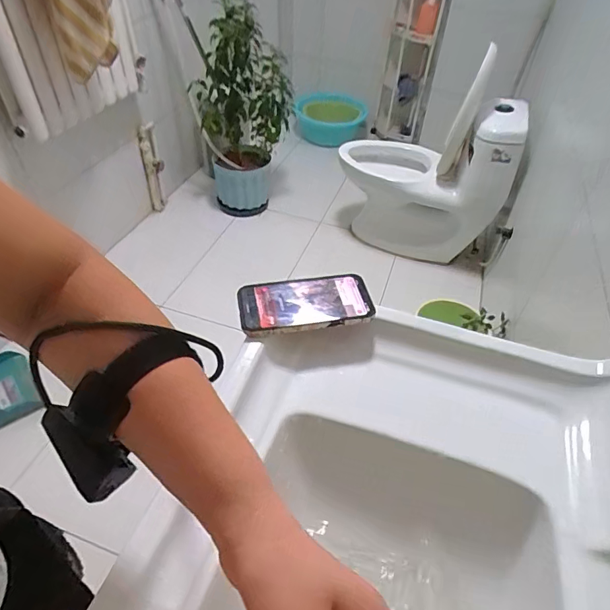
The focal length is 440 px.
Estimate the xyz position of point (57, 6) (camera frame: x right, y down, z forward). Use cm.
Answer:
(-58.1, -70.2, 103.8)

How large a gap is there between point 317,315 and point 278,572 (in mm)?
338

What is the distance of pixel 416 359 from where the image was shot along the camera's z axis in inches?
20.94

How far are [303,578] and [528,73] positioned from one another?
59.57 inches

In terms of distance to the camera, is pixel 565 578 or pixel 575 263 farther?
pixel 575 263

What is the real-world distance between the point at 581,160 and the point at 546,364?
0.88 m

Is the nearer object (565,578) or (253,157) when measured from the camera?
(565,578)

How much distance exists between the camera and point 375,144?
1716mm

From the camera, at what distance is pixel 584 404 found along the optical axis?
0.48 meters

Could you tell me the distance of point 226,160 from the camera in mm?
1835

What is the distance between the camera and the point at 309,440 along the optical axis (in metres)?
0.49

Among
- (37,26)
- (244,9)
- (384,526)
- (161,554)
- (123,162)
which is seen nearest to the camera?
(161,554)

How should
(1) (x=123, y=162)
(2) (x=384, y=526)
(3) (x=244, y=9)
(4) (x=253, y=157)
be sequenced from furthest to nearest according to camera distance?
1. (4) (x=253, y=157)
2. (1) (x=123, y=162)
3. (3) (x=244, y=9)
4. (2) (x=384, y=526)

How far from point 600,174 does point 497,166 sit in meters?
0.29

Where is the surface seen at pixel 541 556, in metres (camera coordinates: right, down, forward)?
(0.219, 0.233, 0.410)

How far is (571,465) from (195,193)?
2.05 m

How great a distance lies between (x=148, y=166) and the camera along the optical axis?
1771 millimetres

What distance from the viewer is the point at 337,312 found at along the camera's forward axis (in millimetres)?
527

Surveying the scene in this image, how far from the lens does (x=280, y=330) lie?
52.0 centimetres

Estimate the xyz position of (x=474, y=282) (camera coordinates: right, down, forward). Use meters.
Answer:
(0.683, -0.089, 1.780)

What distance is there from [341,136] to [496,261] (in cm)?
96.5

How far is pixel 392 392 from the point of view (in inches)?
20.48

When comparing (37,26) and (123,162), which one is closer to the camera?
(37,26)
